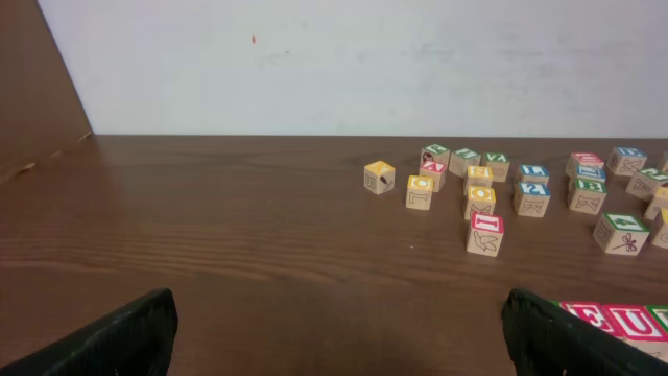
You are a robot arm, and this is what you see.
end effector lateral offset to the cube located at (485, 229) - Right by 14.8cm.
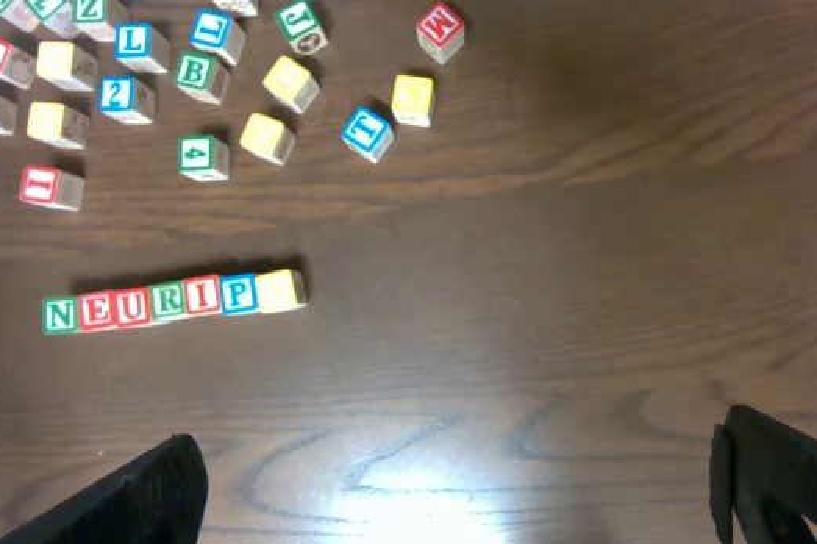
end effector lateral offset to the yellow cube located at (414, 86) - Left by 2.9cm.
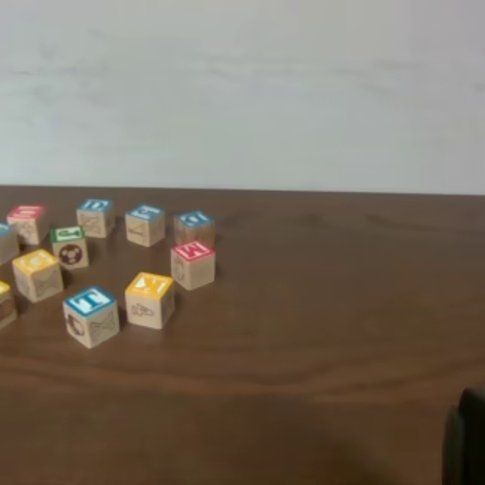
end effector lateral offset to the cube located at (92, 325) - Left by 7.8cm.
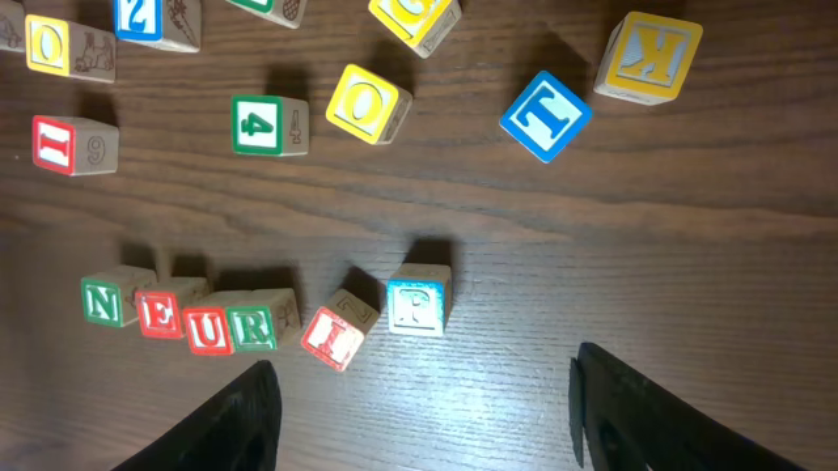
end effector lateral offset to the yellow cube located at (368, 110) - Left by 2.3cm.
